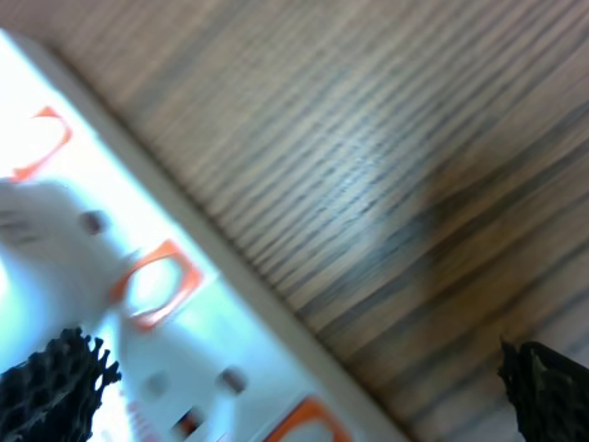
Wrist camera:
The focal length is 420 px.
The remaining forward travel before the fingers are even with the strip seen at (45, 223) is 16 millimeters.
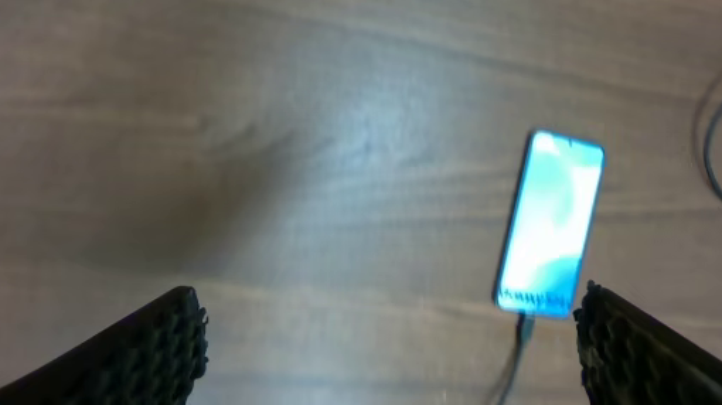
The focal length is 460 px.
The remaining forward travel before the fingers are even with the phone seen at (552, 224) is 264 millimeters.
